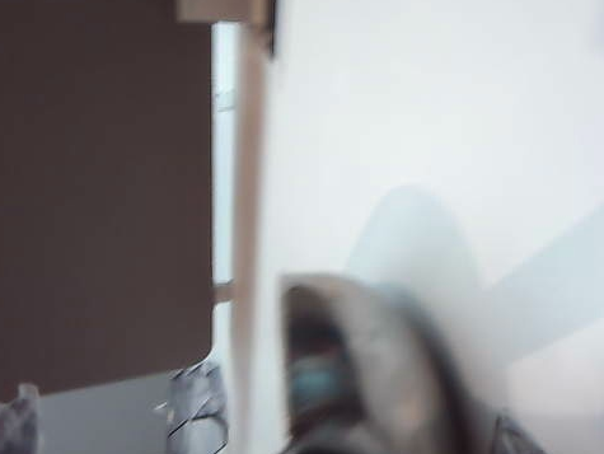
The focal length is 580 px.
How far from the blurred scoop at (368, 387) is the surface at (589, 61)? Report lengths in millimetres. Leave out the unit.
106

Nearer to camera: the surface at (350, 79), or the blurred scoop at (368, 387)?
blurred scoop at (368, 387)

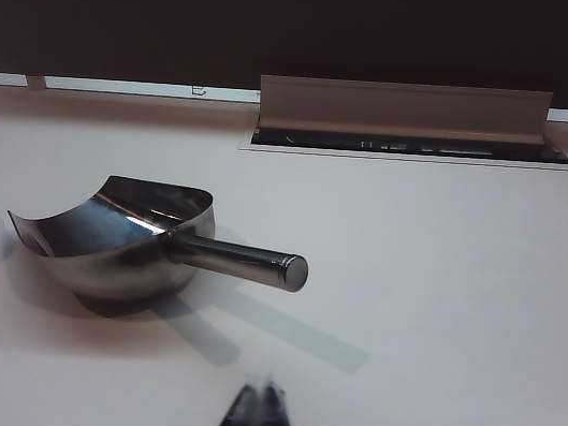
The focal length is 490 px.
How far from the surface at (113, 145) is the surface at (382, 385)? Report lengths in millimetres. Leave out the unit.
403

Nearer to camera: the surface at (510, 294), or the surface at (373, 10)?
surface at (510, 294)

